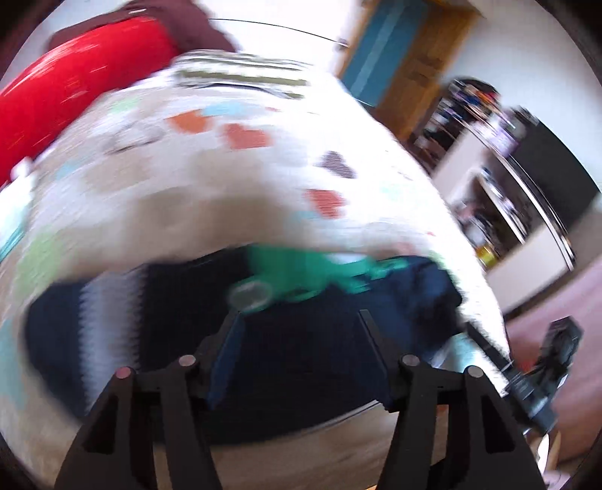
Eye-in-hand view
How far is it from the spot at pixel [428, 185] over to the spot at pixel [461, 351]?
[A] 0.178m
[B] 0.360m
[B] 0.360m

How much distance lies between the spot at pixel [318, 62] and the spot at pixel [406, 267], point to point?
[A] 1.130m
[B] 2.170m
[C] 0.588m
[B] 2.170m

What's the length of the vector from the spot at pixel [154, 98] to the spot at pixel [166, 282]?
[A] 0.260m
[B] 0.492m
[B] 0.492m

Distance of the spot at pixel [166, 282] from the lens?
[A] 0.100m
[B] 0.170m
[B] 0.170m

